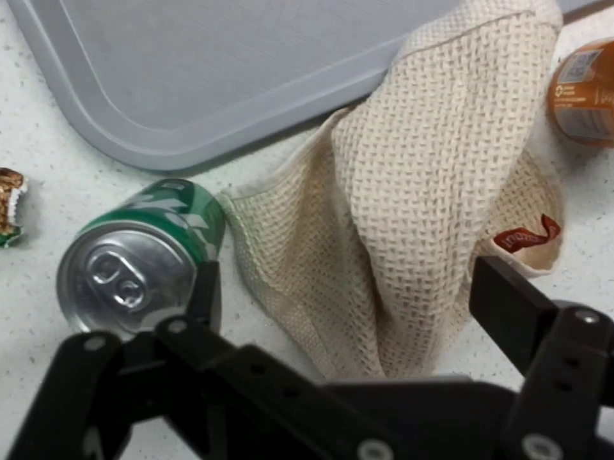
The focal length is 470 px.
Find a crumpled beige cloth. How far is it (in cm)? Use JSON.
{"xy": [420, 160], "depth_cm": 19.8}
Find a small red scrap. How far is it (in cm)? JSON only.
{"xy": [528, 237], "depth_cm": 23.4}
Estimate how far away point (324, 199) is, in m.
0.269
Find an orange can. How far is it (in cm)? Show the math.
Location: (613, 96)
Endpoints: (605, 39), (605, 147)
Size in the image = 147 - 39 = 108 px
Physical size ≈ 5.3 cm
Depth = focal length * physical size / size in the image = 470 * 5.3 / 108 = 23.1 cm
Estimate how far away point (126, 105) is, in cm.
25.6
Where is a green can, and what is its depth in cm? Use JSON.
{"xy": [137, 253], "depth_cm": 17.1}
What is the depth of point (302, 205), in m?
0.265
